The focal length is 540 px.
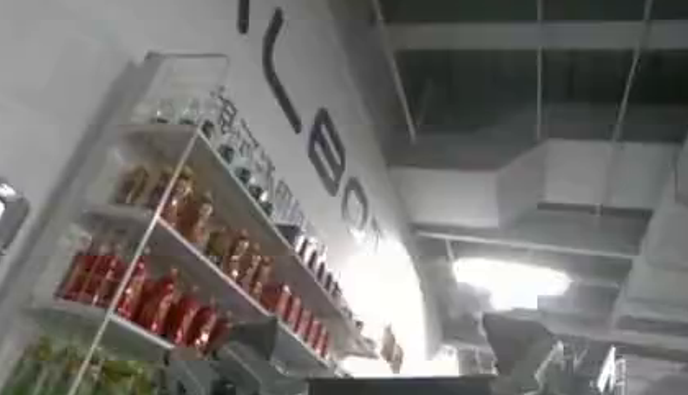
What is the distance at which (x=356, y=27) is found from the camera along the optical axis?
423.0 centimetres

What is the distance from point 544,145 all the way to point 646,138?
85.6 cm

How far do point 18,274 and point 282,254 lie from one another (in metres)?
1.22

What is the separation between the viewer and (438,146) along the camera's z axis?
5405 mm

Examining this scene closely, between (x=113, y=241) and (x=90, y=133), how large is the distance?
1.237ft

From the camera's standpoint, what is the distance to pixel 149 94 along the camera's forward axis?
6.378 ft

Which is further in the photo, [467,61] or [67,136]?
[467,61]

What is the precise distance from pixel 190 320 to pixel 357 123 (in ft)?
9.12

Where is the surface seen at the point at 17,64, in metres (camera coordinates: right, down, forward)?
(-0.926, -0.376, 1.557)

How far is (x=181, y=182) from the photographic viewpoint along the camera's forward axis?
186.5 cm

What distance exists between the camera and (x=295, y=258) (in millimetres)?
2658

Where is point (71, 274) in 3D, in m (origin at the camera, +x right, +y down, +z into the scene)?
(-0.848, 0.240, 1.705)

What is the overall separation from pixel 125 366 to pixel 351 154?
2916mm

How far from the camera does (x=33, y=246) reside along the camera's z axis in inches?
65.70

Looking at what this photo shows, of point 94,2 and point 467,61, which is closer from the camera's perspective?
point 94,2

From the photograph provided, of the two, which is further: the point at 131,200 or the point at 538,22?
the point at 538,22

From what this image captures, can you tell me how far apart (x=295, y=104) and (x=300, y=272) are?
1.09m

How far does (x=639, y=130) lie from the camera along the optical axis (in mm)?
4684

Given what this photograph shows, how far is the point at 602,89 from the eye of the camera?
15.619 feet

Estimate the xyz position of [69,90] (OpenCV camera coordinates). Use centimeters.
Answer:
(-86.8, -33.6, 173.7)

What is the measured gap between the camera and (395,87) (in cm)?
533.5

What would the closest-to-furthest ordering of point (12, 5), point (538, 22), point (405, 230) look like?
point (12, 5)
point (538, 22)
point (405, 230)

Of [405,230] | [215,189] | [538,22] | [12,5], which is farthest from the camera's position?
[405,230]
